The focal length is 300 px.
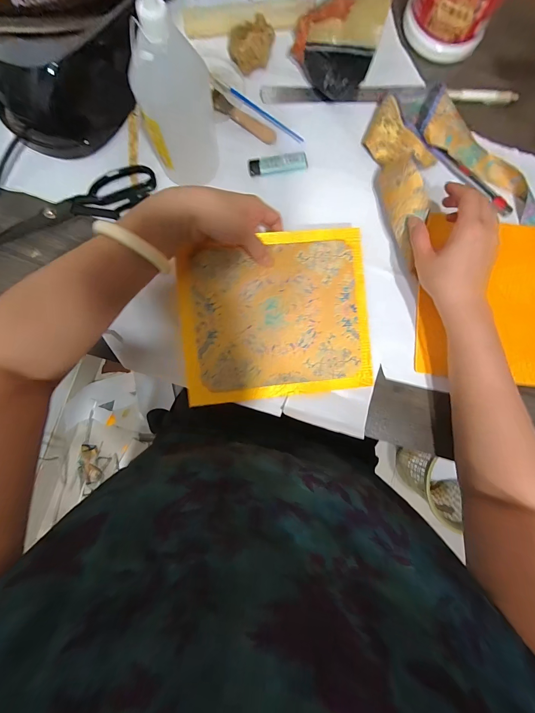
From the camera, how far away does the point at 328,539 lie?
0.219 m

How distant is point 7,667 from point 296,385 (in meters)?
0.308

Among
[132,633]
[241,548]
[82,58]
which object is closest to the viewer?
[132,633]

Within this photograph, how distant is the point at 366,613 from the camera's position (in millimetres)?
171

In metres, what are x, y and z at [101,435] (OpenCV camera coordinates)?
(-0.566, 0.269, 1.030)

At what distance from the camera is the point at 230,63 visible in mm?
436

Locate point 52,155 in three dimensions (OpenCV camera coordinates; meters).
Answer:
(-0.292, -0.274, 0.411)

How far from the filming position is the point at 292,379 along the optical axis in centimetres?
37.9

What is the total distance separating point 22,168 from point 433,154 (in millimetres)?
565

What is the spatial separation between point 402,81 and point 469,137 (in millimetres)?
144

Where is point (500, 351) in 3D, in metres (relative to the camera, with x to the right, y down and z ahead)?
(0.248, -0.005, 0.323)

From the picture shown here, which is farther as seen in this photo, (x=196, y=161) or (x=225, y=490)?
(x=196, y=161)

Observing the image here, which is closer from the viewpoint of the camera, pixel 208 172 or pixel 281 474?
pixel 281 474

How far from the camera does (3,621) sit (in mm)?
137

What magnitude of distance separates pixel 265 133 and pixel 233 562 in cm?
49.9

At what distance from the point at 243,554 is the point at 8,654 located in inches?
4.51

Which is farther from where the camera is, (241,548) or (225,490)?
(225,490)

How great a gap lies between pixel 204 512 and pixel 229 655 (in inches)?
3.43

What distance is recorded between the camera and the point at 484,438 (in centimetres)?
31.5

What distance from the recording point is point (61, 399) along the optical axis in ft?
2.908

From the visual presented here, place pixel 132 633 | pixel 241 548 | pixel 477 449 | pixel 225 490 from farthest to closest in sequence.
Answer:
pixel 477 449, pixel 225 490, pixel 241 548, pixel 132 633

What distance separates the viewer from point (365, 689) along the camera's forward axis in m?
0.137

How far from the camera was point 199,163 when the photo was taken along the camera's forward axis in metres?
0.378
